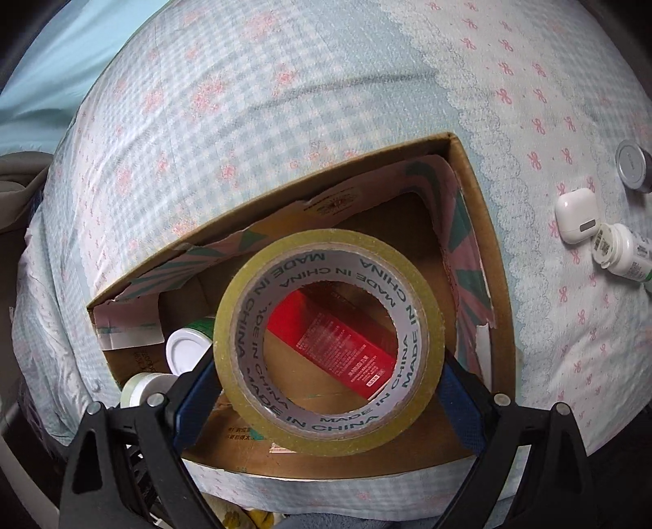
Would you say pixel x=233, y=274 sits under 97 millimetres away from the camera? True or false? false
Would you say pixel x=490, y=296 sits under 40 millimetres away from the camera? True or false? false
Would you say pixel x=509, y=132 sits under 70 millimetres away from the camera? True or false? false
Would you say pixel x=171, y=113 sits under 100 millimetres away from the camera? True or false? false
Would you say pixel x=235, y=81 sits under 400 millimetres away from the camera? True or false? true
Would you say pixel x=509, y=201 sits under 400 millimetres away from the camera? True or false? true
